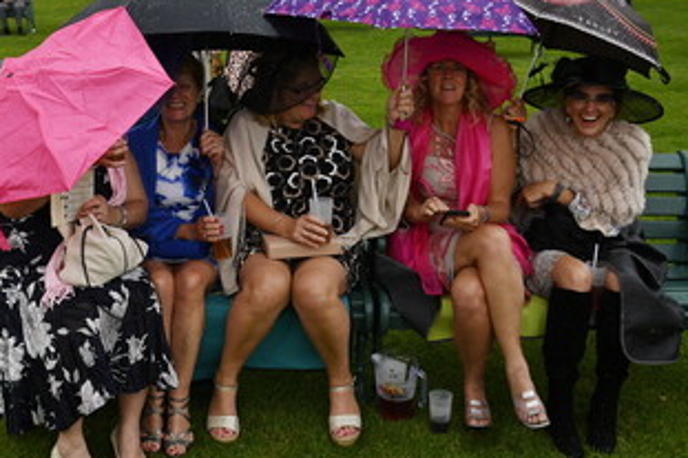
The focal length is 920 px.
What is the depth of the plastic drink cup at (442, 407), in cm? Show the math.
Edges: (440, 388), (438, 432)
Real size ≈ 18.6 cm
Size in the image = √((440 − 438)² + (432 − 388)²) = 44 px
Distance from the camera = focal length × real size / size in the image = 920 × 18.6 / 44 = 388.9 cm
